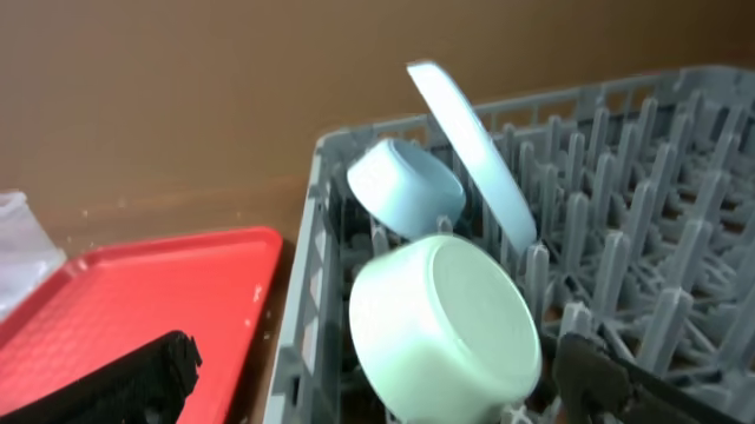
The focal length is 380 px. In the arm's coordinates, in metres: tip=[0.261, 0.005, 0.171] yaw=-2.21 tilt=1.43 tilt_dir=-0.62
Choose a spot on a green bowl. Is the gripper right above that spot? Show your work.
Green bowl: pixel (442, 323)
Where the gripper would land: below the image
Offset right in the image ≈ 0.022 m
Offset up in the image ≈ 0.063 m
Image right, in the arm's axes = (cos(yaw), sin(yaw)) = (cos(-2.21), sin(-2.21)) = (-0.597, -0.803)
Image up, in the arm's axes = (-sin(yaw), cos(yaw)) = (0.803, -0.597)
Move = offset right × image right + offset up × image up = 0.022 × (-0.597, -0.803) + 0.063 × (0.803, -0.597) = (0.037, -0.055) m
Target = tip + move = (0.261, 0.005) + (0.037, -0.055) = (0.298, -0.050) m
Length of the move = √(0.037² + (-0.055)²) = 0.066 m
Lined up (within 0.02 m)? 0.066 ≥ 0.02, so no
